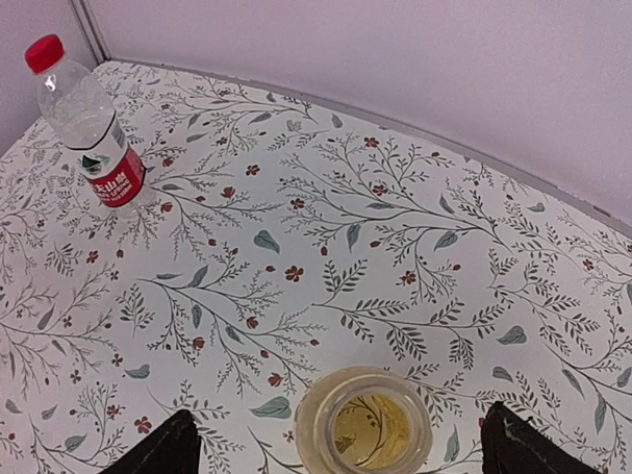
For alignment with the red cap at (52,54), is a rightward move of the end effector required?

No

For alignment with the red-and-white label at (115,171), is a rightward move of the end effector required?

No

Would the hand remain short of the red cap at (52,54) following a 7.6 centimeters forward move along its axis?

Yes

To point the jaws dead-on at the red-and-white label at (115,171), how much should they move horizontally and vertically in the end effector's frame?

21 centimeters left, 3 centimeters up

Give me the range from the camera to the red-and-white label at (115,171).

29 centimeters

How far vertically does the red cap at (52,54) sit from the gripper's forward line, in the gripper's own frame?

14 centimeters up

